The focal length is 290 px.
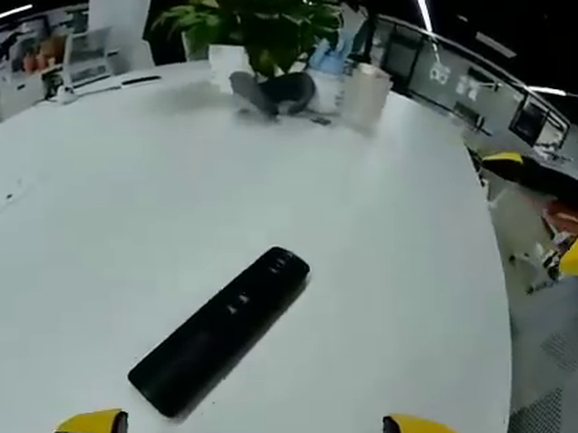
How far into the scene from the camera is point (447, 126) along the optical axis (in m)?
1.002

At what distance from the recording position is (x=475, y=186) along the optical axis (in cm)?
53.1

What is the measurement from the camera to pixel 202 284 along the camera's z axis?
0.204 meters

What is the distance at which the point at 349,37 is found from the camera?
51.7 centimetres

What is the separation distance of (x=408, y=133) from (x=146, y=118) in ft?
1.964

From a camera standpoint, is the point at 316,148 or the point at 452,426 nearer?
the point at 452,426

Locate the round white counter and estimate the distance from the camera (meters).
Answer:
(83,237), 0.215 meters

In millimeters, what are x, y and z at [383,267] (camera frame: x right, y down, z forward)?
(91, 45, 260)

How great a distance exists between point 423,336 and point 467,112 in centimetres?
641.9

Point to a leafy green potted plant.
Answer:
[265,22]

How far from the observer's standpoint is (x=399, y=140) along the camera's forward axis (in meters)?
0.603

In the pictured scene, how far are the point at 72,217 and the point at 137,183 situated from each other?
0.084 metres

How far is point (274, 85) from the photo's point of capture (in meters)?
0.536

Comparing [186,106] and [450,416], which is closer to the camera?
[450,416]

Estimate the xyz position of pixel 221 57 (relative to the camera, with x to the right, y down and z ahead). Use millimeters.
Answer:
(-135, -357, 550)

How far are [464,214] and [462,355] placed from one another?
0.273m

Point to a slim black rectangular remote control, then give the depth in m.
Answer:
(221, 329), 0.163 m

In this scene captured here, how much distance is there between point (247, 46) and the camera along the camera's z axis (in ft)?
1.619

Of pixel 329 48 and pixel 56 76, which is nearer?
pixel 329 48

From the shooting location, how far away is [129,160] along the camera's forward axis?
13.02 inches
